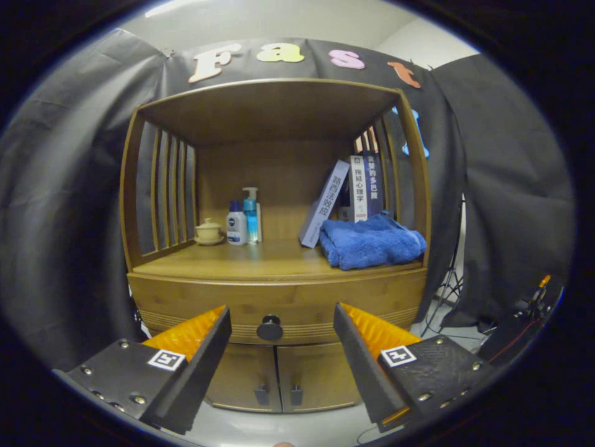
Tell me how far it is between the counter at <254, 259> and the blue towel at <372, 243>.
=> 22.0 centimetres
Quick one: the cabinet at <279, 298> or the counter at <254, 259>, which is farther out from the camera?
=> the counter
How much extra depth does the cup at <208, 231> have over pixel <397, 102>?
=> 20.7 centimetres
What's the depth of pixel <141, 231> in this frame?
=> 58.4 centimetres
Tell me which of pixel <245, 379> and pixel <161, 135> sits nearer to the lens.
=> pixel <245, 379>
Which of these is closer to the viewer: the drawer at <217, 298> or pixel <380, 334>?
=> pixel <380, 334>
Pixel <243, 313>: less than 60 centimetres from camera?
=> yes
